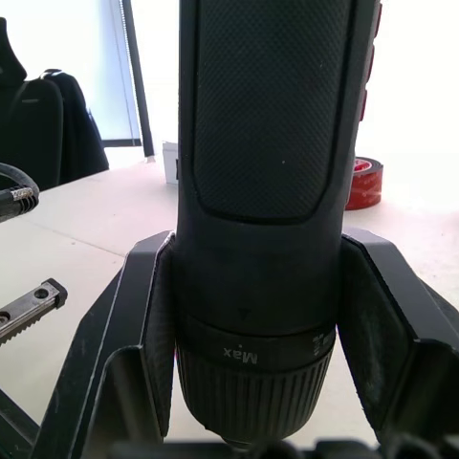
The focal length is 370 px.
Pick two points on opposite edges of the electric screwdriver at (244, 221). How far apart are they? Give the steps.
Real size ~ 3.2 cm
Endpoints: (178, 219), (340, 224)
Size in the image = sqrt((340 - 178)**2 + (224 - 219)**2) = 162 px
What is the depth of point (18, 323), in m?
0.140
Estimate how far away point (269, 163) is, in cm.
6.5
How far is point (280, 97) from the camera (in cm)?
6.1
